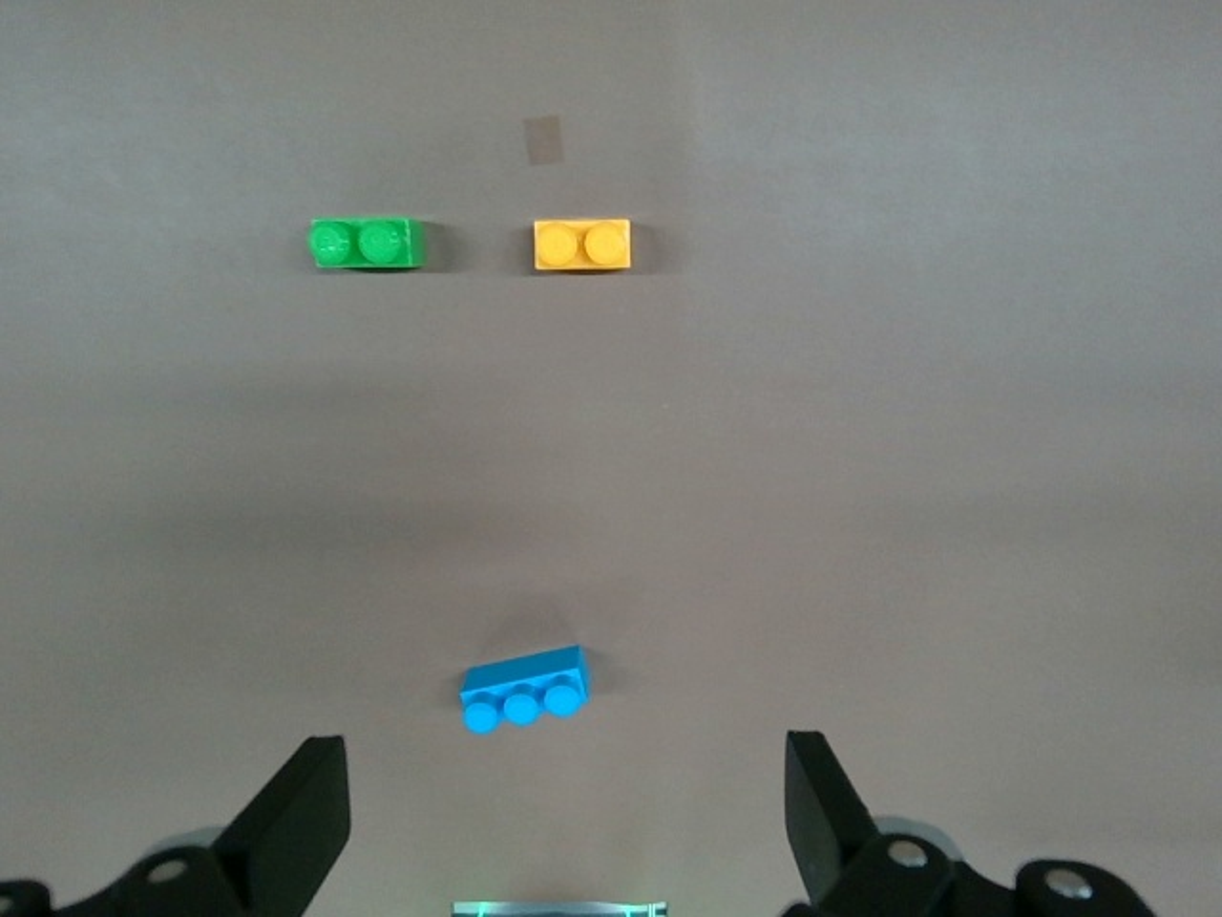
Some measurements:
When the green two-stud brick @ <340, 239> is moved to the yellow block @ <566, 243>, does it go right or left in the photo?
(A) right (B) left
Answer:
A
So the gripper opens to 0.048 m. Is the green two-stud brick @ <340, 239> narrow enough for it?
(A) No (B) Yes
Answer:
B
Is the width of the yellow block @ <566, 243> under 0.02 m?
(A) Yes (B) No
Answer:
B
